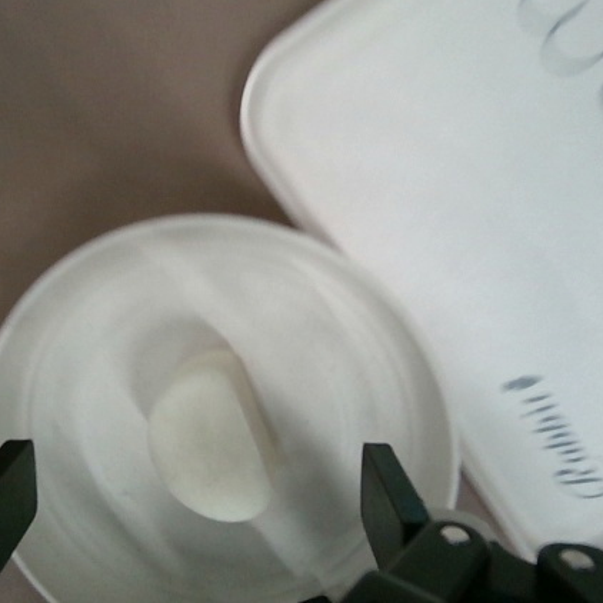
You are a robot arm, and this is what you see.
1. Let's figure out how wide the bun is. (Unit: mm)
51 millimetres
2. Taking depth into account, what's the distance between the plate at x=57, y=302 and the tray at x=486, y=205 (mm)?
180 millimetres
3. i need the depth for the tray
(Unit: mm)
228 millimetres
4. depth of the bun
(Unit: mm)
229 millimetres
